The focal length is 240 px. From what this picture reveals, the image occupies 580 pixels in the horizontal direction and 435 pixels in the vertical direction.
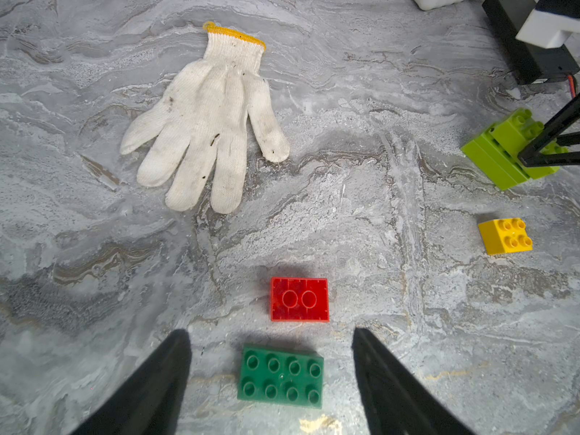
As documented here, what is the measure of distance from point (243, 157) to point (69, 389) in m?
0.223

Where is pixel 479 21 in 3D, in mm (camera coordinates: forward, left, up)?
(380, -287, 281)

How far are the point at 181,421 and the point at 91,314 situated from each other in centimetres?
10.6

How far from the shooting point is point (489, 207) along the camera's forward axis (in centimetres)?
28.7

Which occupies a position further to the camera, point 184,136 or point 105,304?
point 184,136

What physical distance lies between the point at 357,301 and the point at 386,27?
0.348 metres

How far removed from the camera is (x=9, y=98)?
0.223 m

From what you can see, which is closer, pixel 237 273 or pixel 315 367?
pixel 315 367

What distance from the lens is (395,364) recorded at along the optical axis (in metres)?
0.078

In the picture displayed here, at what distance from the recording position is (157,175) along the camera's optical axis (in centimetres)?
22.3

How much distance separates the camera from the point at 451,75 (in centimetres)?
33.7

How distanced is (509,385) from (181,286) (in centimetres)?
30.3

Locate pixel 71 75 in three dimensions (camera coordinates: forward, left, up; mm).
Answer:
(241, 237, 145)

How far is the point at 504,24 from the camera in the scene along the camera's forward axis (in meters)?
0.353

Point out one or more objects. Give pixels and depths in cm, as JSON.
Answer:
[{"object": "tabletop", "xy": [42, 225], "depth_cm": 19.9}, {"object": "red brick", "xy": [299, 299], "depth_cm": 20.5}, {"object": "dark green brick", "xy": [281, 376], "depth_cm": 18.9}, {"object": "white glove", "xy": [208, 120], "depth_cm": 24.4}]

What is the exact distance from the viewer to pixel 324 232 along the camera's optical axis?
24.5 cm

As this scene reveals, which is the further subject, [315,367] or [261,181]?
[261,181]

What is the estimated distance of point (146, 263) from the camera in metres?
0.207
